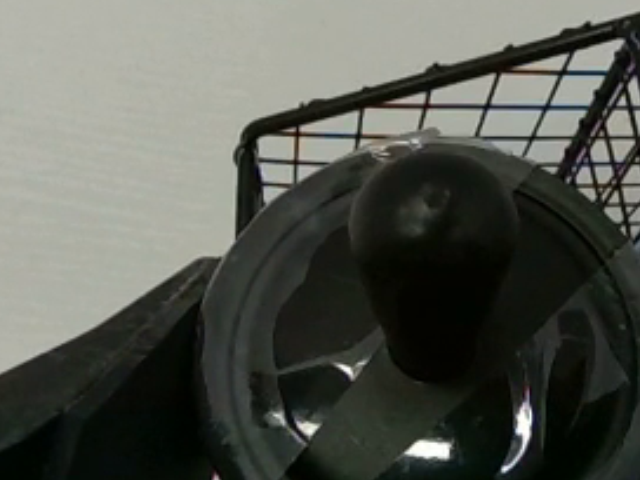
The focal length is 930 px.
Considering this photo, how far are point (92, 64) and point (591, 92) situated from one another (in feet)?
0.596

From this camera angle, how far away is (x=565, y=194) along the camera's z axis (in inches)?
4.63

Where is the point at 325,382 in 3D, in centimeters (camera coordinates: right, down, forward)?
(0.1, 1.8, 11.9)

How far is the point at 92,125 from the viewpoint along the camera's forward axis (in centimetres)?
32.7

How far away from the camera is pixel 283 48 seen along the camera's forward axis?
341 millimetres

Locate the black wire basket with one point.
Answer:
(438, 85)

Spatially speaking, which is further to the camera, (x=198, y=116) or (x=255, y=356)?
(x=198, y=116)

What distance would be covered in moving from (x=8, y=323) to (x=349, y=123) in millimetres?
127

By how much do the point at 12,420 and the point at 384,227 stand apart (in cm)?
3.8

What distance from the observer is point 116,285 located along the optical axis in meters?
0.304

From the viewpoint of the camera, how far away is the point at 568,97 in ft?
1.098

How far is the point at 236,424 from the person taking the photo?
0.390 ft

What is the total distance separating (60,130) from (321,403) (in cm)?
23.3

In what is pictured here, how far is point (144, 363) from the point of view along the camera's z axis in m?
0.108

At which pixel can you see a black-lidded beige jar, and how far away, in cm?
[431,380], 11.6 cm

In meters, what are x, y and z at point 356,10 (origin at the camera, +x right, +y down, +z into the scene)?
(0.014, -0.087, 0.349)

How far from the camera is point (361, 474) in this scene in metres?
0.115

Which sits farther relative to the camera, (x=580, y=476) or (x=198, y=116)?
(x=198, y=116)

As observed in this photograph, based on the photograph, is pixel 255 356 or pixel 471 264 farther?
pixel 255 356
